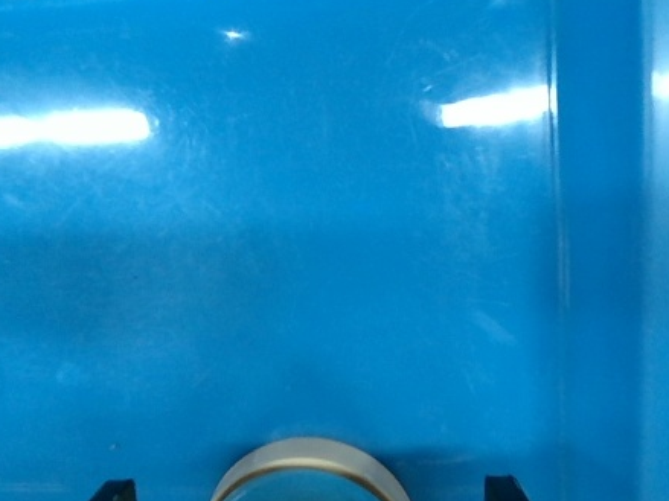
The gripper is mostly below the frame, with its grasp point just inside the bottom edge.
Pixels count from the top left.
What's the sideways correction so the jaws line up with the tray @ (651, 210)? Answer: right 3.1 inches
